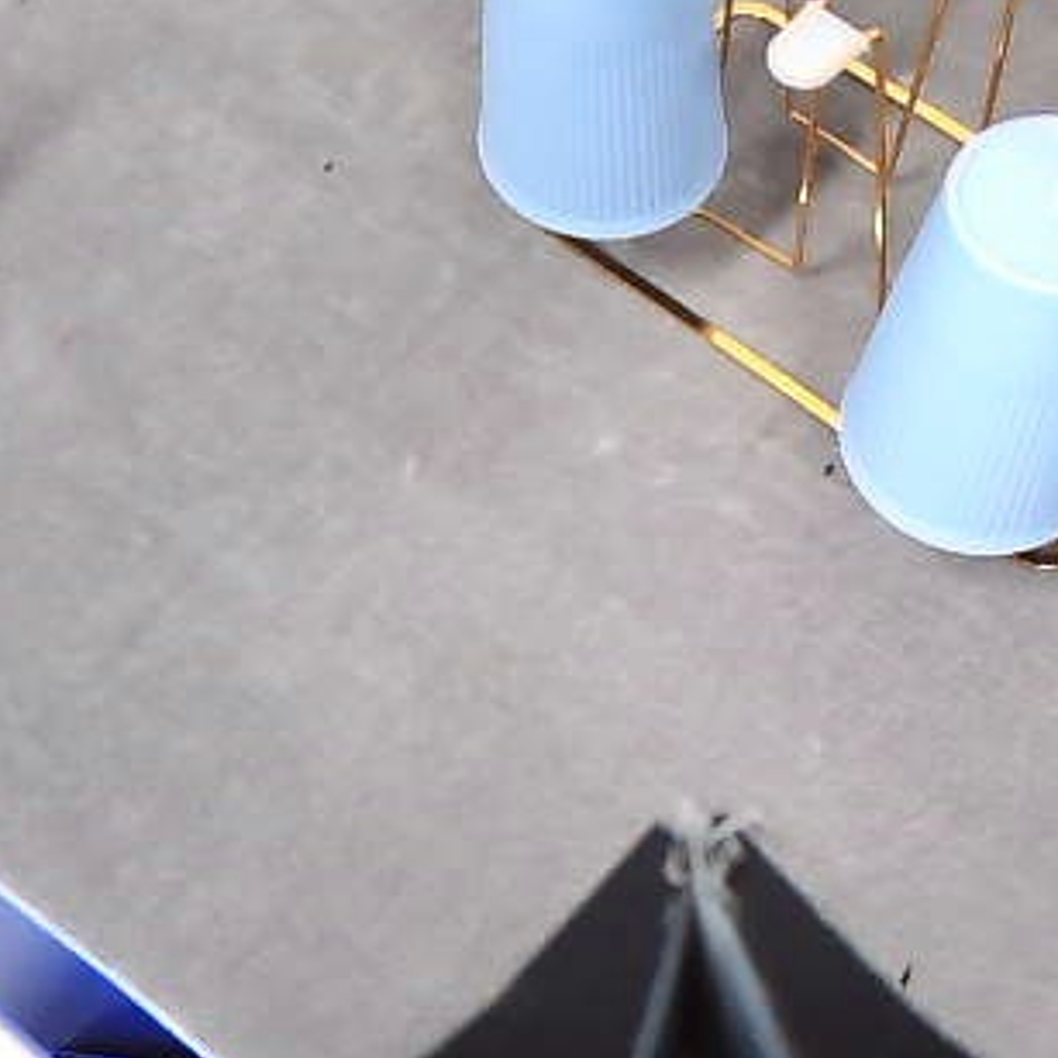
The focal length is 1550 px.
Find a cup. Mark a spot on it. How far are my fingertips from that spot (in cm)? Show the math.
Where the fingertips would meet: at (708, 860), depth ≈ 13.4 cm
Cup: at (601, 136), depth ≈ 45.3 cm
Ahead = object depth - fingertip depth = 45.3 - 13.4 = 31.9 cm
Right of the fingertips ≈ -3.1 cm
Down from the fingertips ≈ -15.0 cm
Distance = √(ahead² + right² + down²) = √(31.9² + (-3.1)² + (-15.0)²) = 35.4 cm
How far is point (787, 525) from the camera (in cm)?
50.2
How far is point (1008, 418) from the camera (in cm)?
40.0
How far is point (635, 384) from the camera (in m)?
0.523
